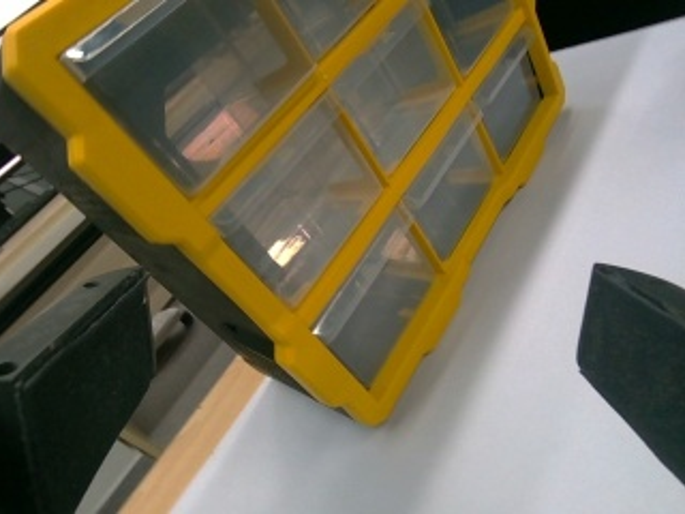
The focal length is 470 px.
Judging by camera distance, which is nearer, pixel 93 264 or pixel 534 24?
pixel 534 24

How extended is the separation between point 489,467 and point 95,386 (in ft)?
0.89

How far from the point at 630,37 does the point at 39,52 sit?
0.58 m

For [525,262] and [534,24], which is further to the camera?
[534,24]

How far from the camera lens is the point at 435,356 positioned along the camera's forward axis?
0.36 metres

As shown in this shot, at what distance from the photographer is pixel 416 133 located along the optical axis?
35.6 centimetres

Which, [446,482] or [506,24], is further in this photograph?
[506,24]

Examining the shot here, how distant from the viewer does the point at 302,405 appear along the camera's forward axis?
399 mm

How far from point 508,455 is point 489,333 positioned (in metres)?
0.09

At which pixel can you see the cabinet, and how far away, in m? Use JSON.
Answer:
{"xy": [292, 183], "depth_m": 0.278}

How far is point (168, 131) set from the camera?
0.22 metres

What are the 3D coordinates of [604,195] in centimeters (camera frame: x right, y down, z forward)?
(21.1, -4.9, 38.5)

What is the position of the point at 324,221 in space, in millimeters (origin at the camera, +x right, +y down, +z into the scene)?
(-12, -23, 299)

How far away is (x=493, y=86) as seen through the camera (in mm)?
404

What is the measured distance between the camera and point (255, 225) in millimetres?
259

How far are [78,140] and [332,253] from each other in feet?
0.53

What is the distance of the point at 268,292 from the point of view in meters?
0.26

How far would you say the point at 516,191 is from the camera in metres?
0.45
